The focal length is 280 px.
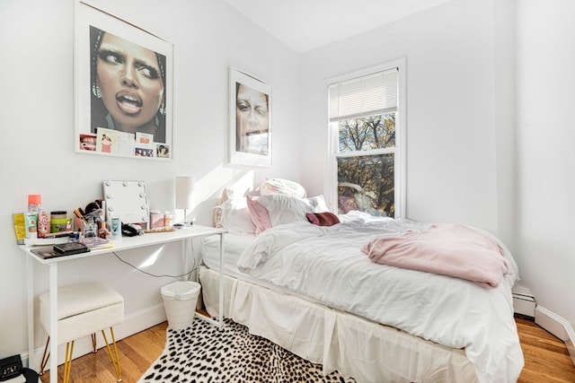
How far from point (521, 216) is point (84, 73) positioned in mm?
3481

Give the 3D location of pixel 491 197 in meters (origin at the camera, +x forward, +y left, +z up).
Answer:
(2.52, -1.86, -0.06)

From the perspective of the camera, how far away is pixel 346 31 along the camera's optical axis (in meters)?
3.24

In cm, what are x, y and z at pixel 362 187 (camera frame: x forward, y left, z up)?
(330, -90, 5)

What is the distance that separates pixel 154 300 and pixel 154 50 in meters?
1.92

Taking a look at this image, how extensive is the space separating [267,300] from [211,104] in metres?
1.77

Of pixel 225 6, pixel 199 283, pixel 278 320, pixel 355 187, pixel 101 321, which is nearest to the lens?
pixel 101 321

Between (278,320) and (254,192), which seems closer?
(278,320)

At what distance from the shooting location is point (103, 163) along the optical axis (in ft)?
6.05

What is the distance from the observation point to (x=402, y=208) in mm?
2967

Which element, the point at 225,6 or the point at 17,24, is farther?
the point at 225,6

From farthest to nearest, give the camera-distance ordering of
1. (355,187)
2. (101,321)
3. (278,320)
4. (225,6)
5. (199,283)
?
1. (355,187)
2. (225,6)
3. (199,283)
4. (278,320)
5. (101,321)

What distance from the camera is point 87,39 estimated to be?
5.75ft

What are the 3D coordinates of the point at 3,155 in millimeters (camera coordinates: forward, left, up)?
(1463, 1509, 191)

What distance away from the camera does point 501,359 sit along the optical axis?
101 centimetres

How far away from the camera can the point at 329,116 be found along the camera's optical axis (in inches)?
139

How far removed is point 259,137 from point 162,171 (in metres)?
1.20

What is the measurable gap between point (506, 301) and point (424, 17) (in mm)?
2874

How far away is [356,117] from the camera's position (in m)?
3.32

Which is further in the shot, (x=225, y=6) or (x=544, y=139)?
(x=225, y=6)

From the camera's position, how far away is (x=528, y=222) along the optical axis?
7.43ft

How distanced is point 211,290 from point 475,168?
2.62 metres

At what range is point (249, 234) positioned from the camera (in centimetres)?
235
